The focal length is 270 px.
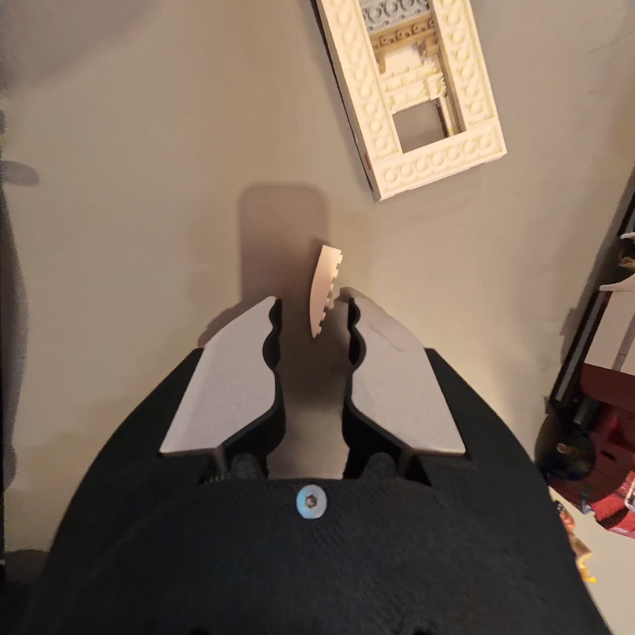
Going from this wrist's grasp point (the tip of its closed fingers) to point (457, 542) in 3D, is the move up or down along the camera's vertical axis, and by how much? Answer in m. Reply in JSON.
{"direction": "down", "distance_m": 0.046}

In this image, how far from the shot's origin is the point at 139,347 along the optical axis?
14.9 cm

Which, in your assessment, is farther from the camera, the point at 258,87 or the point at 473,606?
the point at 258,87

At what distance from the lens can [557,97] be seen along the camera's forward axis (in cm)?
14.0

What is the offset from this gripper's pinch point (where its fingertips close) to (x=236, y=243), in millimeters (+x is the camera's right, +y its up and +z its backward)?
(-43, 31, -1)

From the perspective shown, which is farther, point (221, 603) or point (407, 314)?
point (407, 314)

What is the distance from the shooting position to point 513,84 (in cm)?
13.9

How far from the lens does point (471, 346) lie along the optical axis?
0.499ft

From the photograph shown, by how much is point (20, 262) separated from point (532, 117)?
0.284 m

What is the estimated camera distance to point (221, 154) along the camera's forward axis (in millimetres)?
140

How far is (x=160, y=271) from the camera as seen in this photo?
5.72 inches

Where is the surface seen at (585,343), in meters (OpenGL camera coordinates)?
(0.147, -0.014, -0.146)

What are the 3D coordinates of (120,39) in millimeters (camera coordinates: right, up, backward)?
(-99, 140, -134)

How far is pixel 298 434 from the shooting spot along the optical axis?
0.510ft

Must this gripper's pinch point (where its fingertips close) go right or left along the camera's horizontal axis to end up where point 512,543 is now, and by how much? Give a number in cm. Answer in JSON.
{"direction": "right", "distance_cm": 3.6}

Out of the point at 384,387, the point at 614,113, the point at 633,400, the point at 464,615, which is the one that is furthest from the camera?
the point at 614,113

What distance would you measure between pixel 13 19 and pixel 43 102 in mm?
40

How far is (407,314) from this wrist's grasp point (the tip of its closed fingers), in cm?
5.2

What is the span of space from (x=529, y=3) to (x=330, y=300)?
181 mm

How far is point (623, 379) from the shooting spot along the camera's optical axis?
124 mm

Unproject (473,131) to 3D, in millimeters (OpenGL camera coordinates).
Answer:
(77, 92, -131)

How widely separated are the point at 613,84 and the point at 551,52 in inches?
1.48

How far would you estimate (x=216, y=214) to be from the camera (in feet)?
0.470

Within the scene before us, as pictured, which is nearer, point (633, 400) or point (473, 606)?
point (473, 606)

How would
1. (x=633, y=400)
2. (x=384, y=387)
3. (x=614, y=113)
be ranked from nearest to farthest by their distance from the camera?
(x=384, y=387) < (x=633, y=400) < (x=614, y=113)

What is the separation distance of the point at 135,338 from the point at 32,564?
0.152 meters

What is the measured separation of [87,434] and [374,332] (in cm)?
17.3
